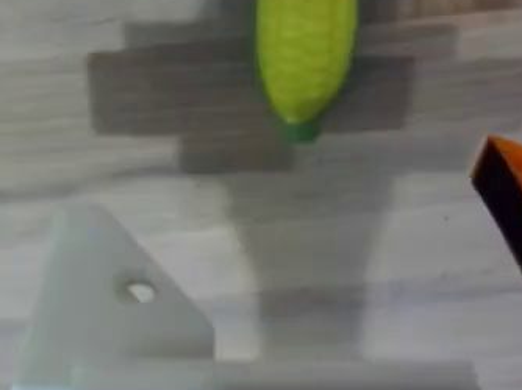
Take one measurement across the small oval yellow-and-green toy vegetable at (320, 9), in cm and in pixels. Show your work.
Actual span: about 3.3 cm
Edge pixels: (257, 9), (357, 9)
Apparent span = 357 - 257 = 100 px
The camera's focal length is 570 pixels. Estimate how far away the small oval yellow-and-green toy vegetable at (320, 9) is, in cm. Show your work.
Distance from the camera = focal length * actual span / apparent span = 570 * 3.3 / 100 = 18.8 cm
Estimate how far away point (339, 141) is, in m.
0.235
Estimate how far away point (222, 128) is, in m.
0.231
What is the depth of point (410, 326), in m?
0.283
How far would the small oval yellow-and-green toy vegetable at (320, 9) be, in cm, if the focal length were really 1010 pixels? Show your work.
Distance from the camera = focal length * actual span / apparent span = 1010 * 3.3 / 100 = 33.3 cm
